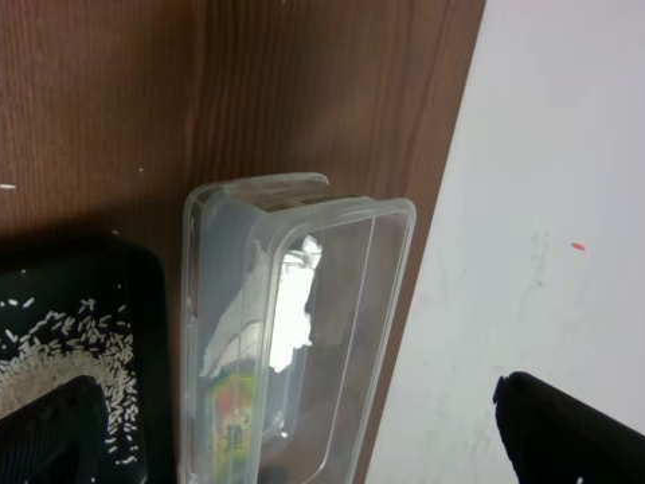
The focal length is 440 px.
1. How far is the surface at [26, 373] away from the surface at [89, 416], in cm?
23.2 cm
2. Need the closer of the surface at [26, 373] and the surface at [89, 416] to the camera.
the surface at [89, 416]
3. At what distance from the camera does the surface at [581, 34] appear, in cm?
42.7 cm
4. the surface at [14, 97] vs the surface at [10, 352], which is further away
the surface at [10, 352]
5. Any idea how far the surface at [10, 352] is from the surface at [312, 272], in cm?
22.2 cm
